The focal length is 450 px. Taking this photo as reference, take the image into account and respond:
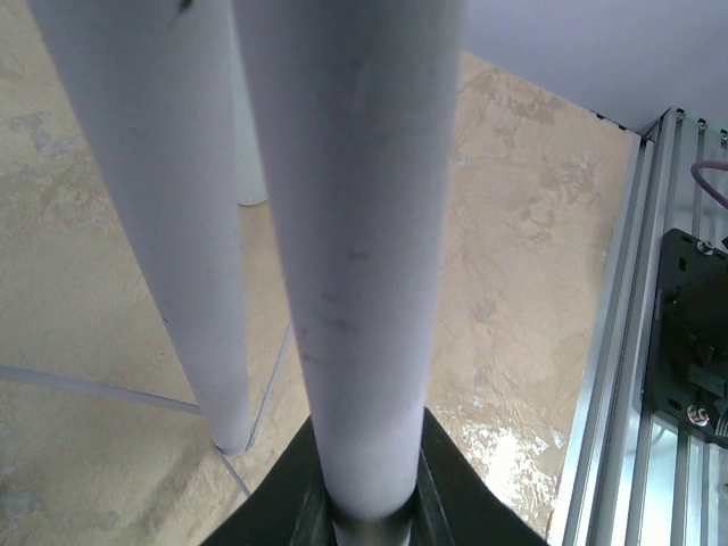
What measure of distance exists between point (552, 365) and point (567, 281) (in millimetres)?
83

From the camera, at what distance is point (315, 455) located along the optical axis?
0.069m

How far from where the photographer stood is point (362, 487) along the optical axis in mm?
64

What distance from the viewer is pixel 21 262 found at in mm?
289

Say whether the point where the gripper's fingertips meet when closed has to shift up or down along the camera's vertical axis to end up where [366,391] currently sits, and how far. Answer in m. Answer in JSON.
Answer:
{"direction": "up", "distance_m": 0.020}

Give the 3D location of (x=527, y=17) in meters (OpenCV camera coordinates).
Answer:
(0.196, -0.312, 0.534)

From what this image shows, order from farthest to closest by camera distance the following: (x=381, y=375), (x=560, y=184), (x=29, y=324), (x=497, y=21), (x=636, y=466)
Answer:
(x=497, y=21), (x=560, y=184), (x=636, y=466), (x=29, y=324), (x=381, y=375)

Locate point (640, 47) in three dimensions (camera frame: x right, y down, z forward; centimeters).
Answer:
(32.2, -26.5, 51.3)

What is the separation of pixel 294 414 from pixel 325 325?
9.72 inches

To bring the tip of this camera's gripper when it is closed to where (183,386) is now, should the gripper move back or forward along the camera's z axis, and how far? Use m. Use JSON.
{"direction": "forward", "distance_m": 0.176}

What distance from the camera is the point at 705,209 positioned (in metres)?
0.468

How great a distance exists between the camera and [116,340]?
276 millimetres

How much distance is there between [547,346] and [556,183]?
0.602ft

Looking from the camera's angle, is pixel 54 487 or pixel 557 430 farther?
pixel 557 430

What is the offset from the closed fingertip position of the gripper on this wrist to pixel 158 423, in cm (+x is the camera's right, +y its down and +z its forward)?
(-12.2, 5.3, 16.2)

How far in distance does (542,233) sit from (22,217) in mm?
409

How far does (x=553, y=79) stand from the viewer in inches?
22.51

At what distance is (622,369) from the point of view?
34.5 centimetres

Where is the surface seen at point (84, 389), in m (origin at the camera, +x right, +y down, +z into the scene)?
(-0.165, 0.068, 0.258)

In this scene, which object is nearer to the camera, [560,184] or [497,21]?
[560,184]

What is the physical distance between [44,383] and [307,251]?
288 mm

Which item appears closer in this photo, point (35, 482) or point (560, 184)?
point (35, 482)

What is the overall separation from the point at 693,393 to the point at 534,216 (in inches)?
7.36

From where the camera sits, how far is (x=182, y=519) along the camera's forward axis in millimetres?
236

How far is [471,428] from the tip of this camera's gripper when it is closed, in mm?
222

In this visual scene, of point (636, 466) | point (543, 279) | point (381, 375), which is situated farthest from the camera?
point (543, 279)

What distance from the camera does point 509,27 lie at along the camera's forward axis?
0.548m
